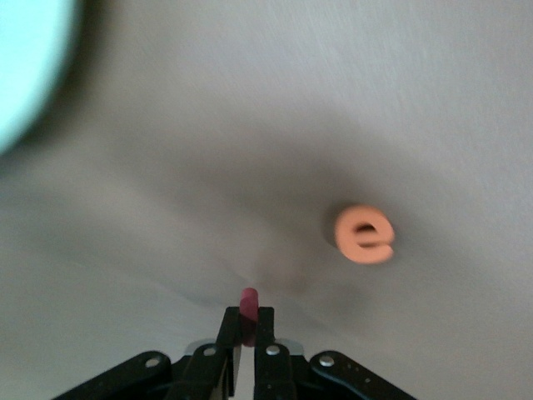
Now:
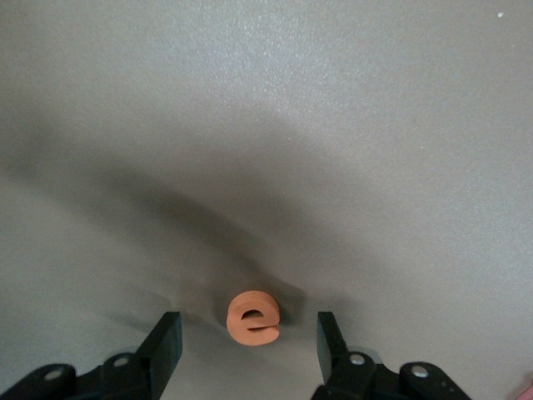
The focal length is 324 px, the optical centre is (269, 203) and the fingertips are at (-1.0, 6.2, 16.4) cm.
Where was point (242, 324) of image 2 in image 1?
[353, 240]
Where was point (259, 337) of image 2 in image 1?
[373, 255]
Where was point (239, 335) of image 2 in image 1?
[351, 252]
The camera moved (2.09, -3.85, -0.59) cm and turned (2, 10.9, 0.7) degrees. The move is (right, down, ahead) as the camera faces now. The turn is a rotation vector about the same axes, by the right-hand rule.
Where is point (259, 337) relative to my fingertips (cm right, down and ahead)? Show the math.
Same point in image 1: (373, 255)
Lens distortion: small
Corrected for the turn = (373, 255) rotated by (-2, -10.9, -0.7) degrees = (309, 263)
Parallax in y = 263 − 337 = -74 px
Pixels from centre = 263 − 203 = 60 px
Depth = (focal length × move down − pixels from centre × move ahead) ÷ parallax = (324 × (-3.85) − 60 × (-0.59)) ÷ (-74) = (-1247.4 − (-35.4)) ÷ (-74) = -1212 ÷ (-74) = 16.4 cm
Right of the camera = (x − centre x) × depth ÷ focal length = (259 − 269) × 16.4 ÷ 324 = -0.5 cm
Down from the camera = (y − centre y) × depth ÷ focal length = (337 − 203) × 16.4 ÷ 324 = 6.8 cm
From the fingertips = (right, down, depth) − fingertips = (-0.5, 6.8, 16.4) − (-1.0, 6.2, 16.4) = (0.5, 0.6, 0.0) cm
Between the fingers? yes
